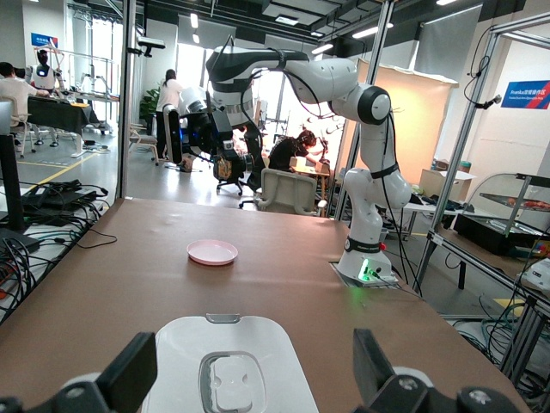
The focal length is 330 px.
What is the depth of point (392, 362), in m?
0.820
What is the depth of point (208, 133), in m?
0.764
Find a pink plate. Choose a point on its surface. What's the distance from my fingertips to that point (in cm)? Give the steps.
Where the fingertips would meet: at (256, 336), depth ≈ 16.4 cm
Pink plate: at (207, 251), depth ≈ 121.0 cm
Ahead = object depth − fingertip depth = 121.0 − 16.4 = 104.6 cm
Right of the fingertips ≈ -24.5 cm
Down from the fingertips ≈ 8.8 cm
Distance = √(ahead² + right² + down²) = √(104.6² + (-24.5)² + 8.8²) = 107.8 cm
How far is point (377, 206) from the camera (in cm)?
114.4
